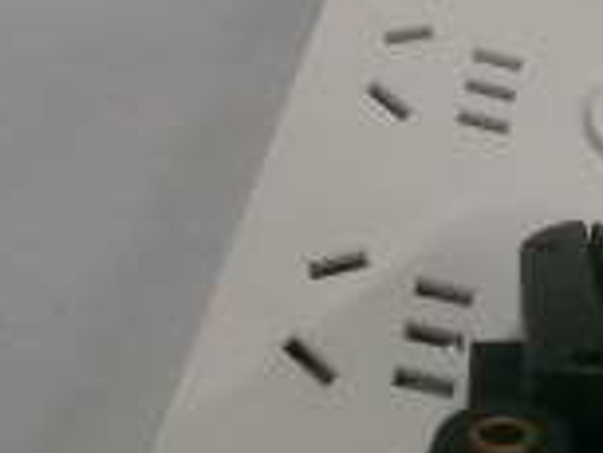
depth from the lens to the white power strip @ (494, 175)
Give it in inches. 4.7 in
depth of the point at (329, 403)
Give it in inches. 4.1 in
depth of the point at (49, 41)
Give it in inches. 6.8 in
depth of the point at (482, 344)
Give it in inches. 3.9 in
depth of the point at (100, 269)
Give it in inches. 5.8 in
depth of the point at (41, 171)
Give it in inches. 6.2 in
